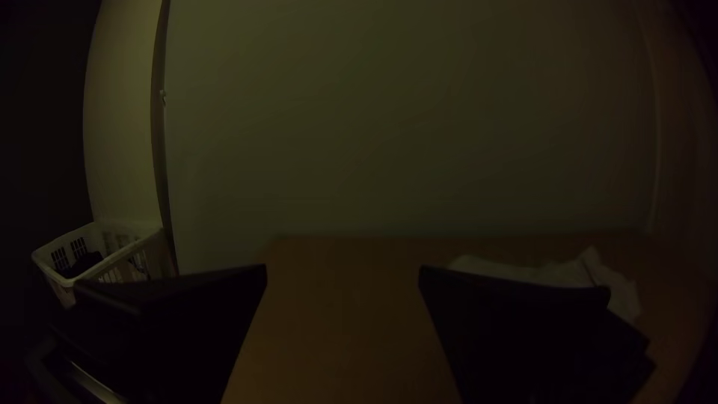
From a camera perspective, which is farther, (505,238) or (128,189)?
(128,189)

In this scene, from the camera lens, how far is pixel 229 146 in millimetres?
582

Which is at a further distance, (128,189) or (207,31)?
(128,189)

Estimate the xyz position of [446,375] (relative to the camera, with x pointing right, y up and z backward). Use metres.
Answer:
(0.104, -0.172, -0.204)

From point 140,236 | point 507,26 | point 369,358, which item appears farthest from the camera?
point 140,236

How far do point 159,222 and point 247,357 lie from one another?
0.67 m

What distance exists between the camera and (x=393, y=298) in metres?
0.35

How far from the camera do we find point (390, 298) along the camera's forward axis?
350mm

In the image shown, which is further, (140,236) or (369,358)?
(140,236)

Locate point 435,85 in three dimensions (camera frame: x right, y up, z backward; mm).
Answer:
(206, 266, -506)

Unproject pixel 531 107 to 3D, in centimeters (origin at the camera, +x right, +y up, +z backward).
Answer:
(47.3, 24.5, -48.6)

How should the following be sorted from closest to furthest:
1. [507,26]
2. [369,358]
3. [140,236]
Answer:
[369,358] < [507,26] < [140,236]

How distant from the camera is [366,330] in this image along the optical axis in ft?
0.94

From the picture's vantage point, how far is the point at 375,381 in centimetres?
20.8

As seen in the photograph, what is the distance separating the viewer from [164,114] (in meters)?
0.57

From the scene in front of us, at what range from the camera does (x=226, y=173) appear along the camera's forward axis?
1.973 ft

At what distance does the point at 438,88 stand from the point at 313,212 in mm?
408

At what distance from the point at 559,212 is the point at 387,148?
0.53 meters

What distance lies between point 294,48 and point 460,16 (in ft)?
1.34

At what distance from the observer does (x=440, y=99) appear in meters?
0.51

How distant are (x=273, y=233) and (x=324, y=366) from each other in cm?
43.9

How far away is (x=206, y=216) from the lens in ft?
2.10

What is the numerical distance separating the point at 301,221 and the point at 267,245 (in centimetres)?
10.4
